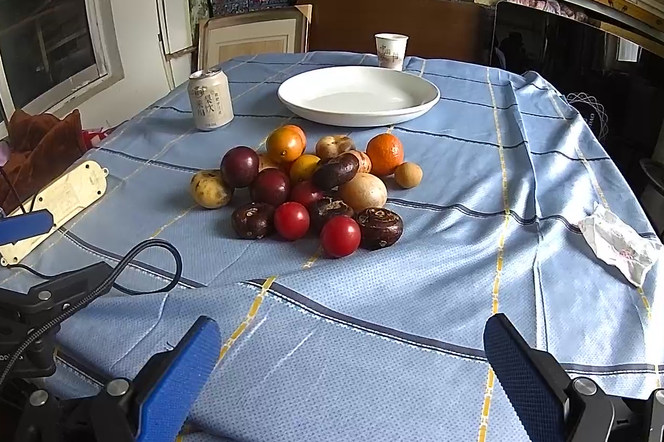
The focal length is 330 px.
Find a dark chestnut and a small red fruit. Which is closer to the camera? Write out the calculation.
Dark chestnut: at (332, 173), depth ≈ 29.0 cm
Small red fruit: at (341, 234), depth ≈ 25.1 cm
Compare the depths: 25.1 < 29.0
Answer: small red fruit
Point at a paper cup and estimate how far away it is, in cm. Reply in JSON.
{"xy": [388, 43], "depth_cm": 62.8}
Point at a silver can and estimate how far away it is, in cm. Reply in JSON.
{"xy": [211, 101], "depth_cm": 43.3}
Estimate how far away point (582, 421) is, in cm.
5.1
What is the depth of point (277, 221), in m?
0.268
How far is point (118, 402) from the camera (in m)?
0.056
